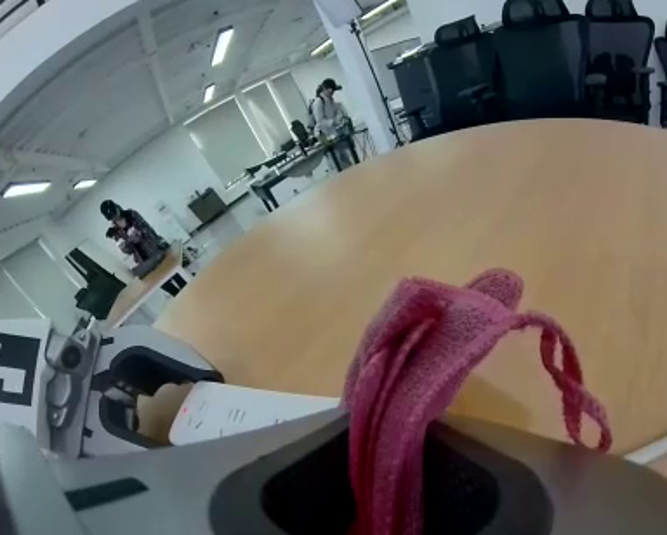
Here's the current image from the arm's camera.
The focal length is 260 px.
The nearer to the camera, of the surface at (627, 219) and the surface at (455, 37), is the surface at (627, 219).
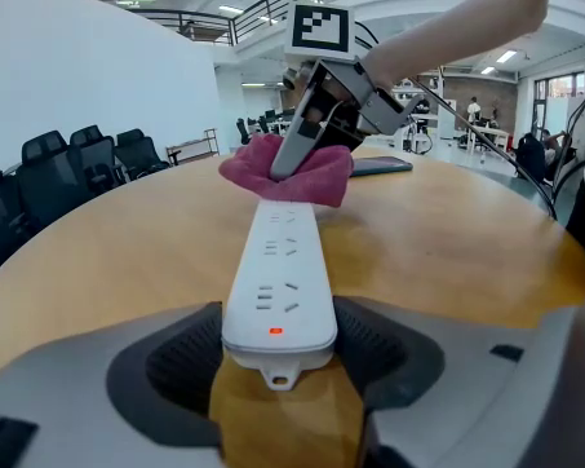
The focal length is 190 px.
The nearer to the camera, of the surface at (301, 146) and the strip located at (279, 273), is the strip located at (279, 273).
